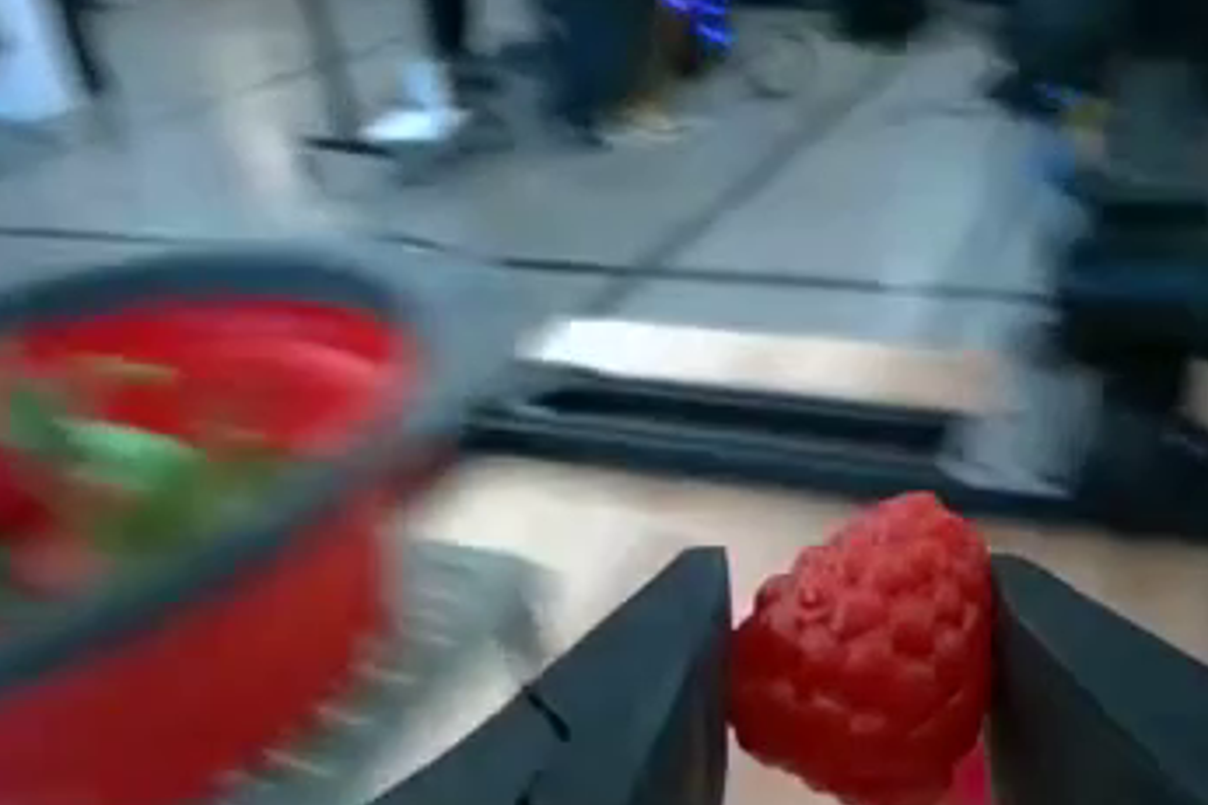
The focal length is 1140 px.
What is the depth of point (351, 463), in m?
0.217
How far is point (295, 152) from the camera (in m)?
4.419
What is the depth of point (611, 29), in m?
4.164
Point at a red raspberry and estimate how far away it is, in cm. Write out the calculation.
Position in the image: (859, 642)
Edges: (806, 779), (948, 514)
Size in pixels = √((948 − 806)² + (779 − 514)²) = 301 px
True size ≈ 2.6 cm
Depth = focal length × true size / size in pixels = 1140 × 2.6 / 301 = 9.8 cm
